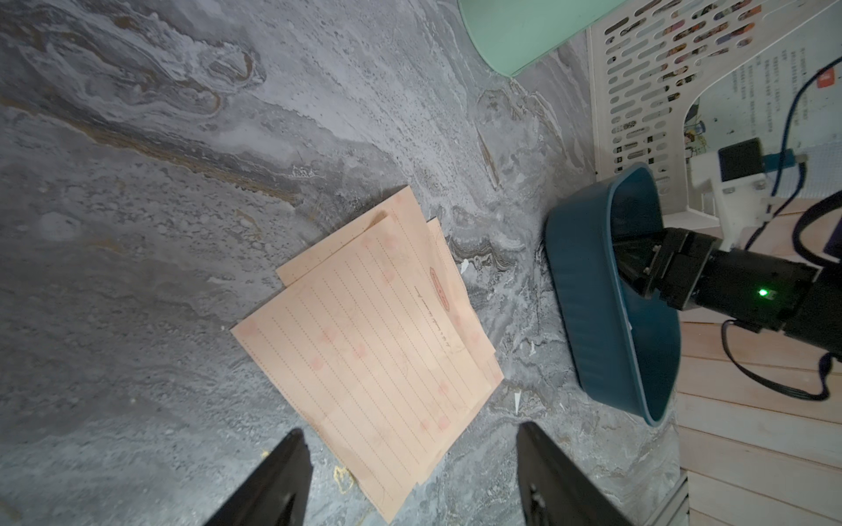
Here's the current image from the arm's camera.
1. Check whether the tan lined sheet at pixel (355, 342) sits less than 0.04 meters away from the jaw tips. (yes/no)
No.
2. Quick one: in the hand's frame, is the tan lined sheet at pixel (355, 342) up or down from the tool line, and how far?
0.028 meters down.
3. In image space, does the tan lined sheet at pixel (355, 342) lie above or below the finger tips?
Above.
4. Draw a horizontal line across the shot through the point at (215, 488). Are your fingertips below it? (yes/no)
No.
